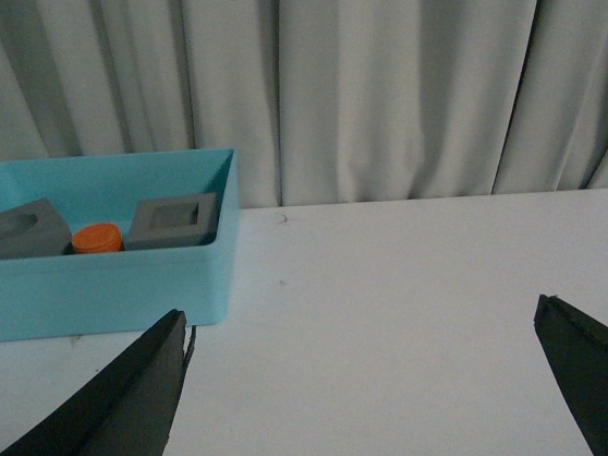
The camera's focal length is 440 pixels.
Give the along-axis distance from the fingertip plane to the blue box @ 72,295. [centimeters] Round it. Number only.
23
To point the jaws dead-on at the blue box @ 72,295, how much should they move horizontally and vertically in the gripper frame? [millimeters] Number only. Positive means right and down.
(-229, 195)
